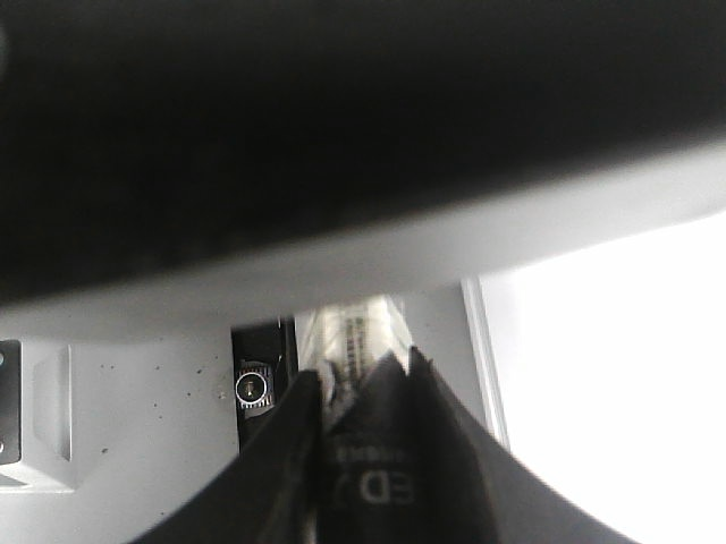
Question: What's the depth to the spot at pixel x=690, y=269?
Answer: 30.2 cm

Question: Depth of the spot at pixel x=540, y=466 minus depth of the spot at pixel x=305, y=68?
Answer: 26.2 cm

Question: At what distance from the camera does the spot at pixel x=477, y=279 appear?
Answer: 41.5 cm

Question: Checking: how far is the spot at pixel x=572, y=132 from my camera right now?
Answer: 12.3 cm

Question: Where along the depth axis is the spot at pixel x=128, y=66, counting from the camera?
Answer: 11.3 cm

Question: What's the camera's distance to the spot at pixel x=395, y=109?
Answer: 11.7 cm

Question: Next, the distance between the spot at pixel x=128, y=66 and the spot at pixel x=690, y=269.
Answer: 29.5 cm

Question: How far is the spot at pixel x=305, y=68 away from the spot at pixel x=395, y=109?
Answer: 2.0 cm

